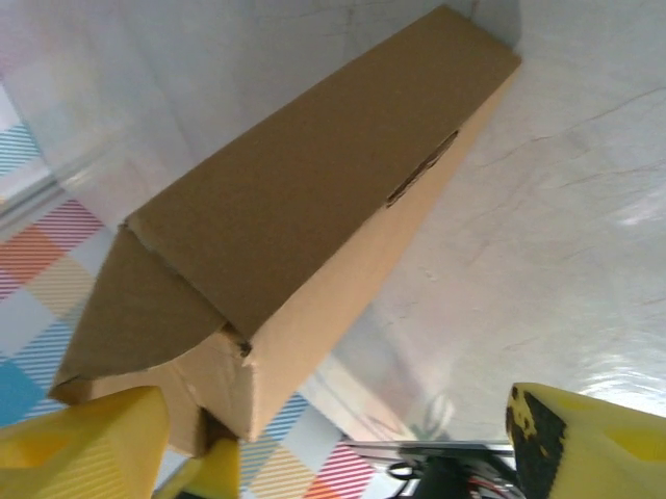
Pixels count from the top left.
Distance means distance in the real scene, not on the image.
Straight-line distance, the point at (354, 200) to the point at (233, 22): 17.0 cm.
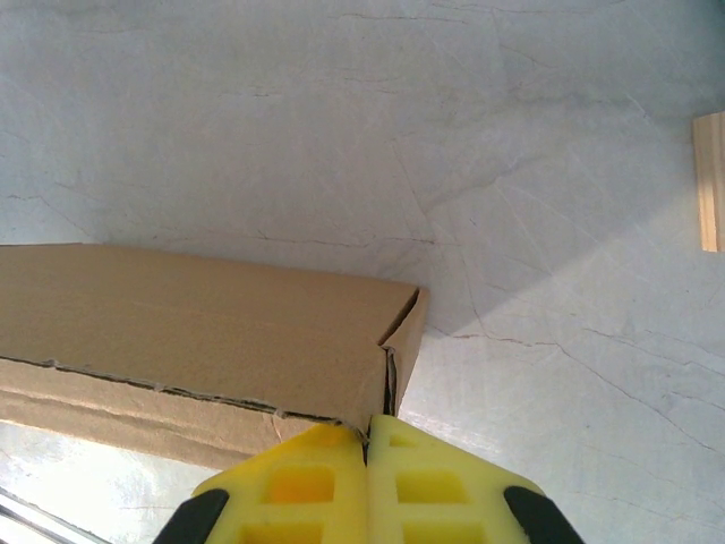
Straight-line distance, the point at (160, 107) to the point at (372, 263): 15.9 cm.
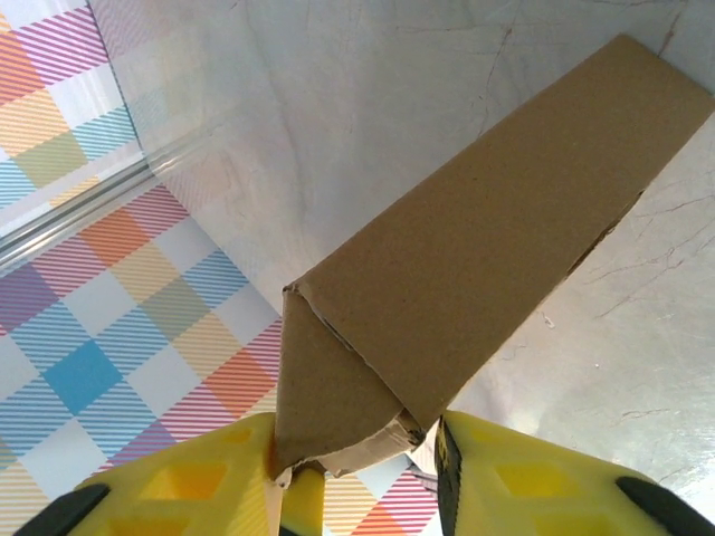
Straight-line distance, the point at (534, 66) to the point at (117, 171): 80.0 cm.
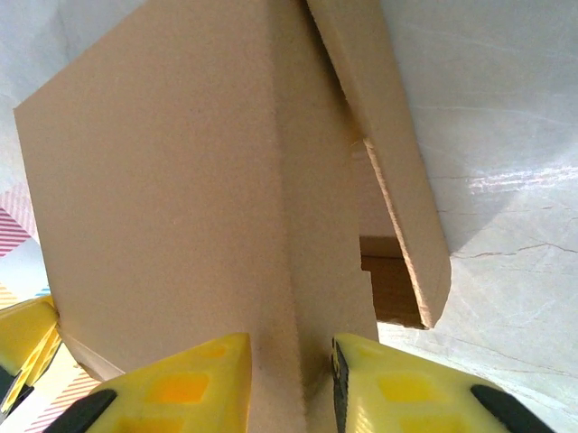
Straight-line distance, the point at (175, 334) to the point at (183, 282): 2.7 cm.
